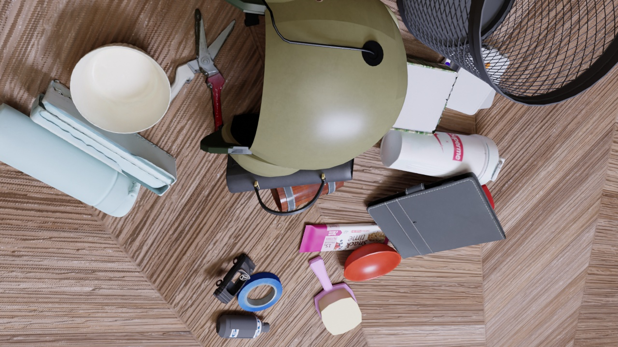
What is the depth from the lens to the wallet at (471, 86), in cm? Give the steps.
Edge pixels: (491, 48), (463, 113)
True span across the view: about 12.1 cm
Span in pixels = sqrt((491 - 463)^2 + (113 - 48)^2) = 71 px
Focal length: about 440 px
Depth = focal length * true span / span in pixels = 440 * 12.1 / 71 = 75.0 cm
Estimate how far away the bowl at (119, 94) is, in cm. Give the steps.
Edge pixels: (70, 88), (170, 88)
True span across the view: about 12.9 cm
Span in pixels = 170 - 70 = 100 px
Depth = focal length * true span / span in pixels = 440 * 12.9 / 100 = 56.8 cm
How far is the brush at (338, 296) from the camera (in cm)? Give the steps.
Edge pixels: (314, 257), (350, 330)
True span across the view: about 17.4 cm
Span in pixels = sqrt((350 - 314)^2 + (330 - 257)^2) = 81 px
Depth = focal length * true span / span in pixels = 440 * 17.4 / 81 = 94.5 cm
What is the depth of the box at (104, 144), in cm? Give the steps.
Edge pixels: (38, 95), (172, 184)
True span across the view: about 21.8 cm
Span in pixels = sqrt((172 - 38)^2 + (184 - 95)^2) = 161 px
Depth = focal length * true span / span in pixels = 440 * 21.8 / 161 = 59.6 cm
